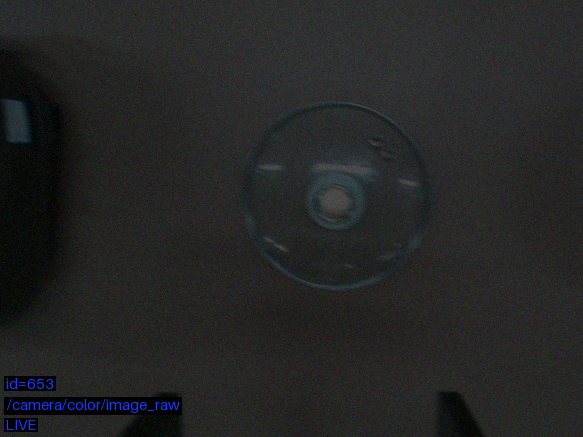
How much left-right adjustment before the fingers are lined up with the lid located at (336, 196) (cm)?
right by 0.7 cm
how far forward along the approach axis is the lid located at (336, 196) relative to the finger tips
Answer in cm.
36.0 cm
